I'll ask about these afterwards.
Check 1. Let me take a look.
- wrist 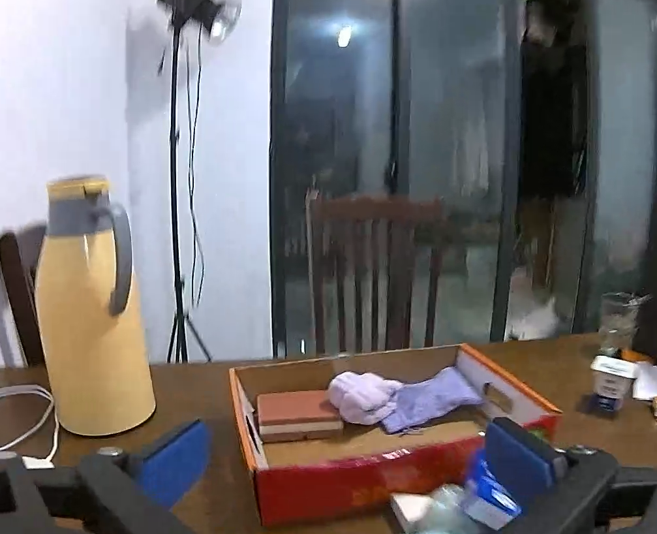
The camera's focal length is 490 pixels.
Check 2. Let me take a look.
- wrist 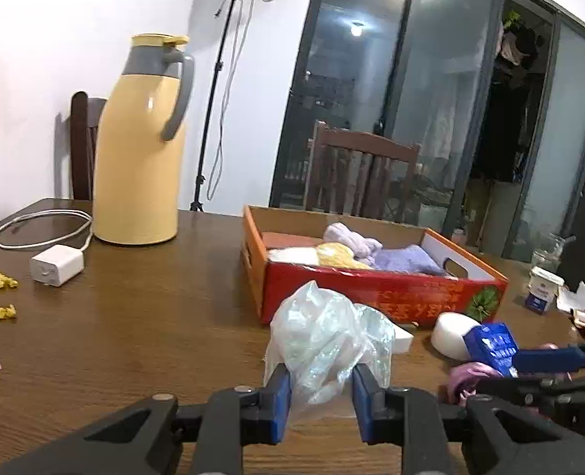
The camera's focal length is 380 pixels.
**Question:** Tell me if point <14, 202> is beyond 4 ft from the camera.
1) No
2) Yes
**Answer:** 1

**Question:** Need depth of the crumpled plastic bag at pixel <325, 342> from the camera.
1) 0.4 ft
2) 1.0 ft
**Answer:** 1

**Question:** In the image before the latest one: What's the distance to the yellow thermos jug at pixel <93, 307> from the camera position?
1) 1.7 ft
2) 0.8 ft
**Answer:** 1

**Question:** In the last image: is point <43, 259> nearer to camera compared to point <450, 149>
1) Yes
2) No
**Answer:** 1

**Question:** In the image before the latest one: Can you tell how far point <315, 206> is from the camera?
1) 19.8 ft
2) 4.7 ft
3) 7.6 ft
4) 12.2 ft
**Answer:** 2

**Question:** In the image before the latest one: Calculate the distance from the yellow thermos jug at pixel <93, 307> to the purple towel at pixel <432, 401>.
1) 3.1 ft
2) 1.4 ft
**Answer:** 2

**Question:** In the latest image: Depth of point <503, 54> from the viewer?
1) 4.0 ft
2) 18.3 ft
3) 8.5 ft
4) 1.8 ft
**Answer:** 3

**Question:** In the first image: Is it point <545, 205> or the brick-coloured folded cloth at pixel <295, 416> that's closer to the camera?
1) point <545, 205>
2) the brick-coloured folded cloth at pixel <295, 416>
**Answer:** 2

